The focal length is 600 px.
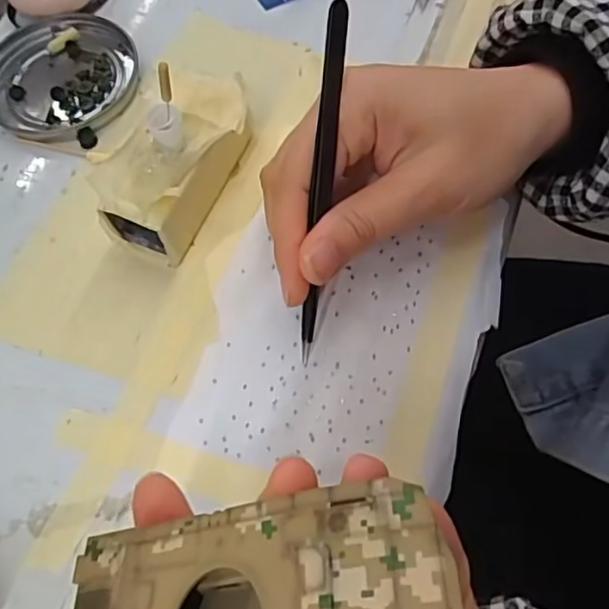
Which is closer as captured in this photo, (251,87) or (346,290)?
(346,290)

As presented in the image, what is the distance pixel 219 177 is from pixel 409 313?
0.110 metres

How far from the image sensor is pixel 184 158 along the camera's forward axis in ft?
0.811

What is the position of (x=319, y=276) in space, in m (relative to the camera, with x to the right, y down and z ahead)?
(0.005, -0.010, 0.204)

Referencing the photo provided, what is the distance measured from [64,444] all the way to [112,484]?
0.085ft

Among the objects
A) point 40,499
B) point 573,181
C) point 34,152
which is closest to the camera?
point 40,499

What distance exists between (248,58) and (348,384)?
0.595 feet

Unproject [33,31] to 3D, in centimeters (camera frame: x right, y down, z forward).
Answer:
(-14.7, -14.8, 32.2)

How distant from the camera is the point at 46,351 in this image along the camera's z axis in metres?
0.256

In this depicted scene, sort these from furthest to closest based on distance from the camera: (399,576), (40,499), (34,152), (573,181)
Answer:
1. (34,152)
2. (573,181)
3. (40,499)
4. (399,576)

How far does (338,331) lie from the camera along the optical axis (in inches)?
9.84

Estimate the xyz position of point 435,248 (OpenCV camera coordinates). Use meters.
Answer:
(0.057, -0.025, 0.259)

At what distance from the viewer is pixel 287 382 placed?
0.243 metres

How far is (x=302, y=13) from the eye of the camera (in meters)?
0.322

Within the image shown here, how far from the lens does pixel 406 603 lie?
0.377 ft

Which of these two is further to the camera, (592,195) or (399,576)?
(592,195)

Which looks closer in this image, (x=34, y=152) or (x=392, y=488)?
(x=392, y=488)

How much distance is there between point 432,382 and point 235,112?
13.9 cm

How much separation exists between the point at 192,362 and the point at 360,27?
0.655 feet

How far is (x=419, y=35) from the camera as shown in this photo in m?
0.314

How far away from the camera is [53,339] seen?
25.7 cm

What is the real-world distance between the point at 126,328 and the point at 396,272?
11.7 centimetres

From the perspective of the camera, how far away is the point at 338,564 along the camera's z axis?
0.123 metres
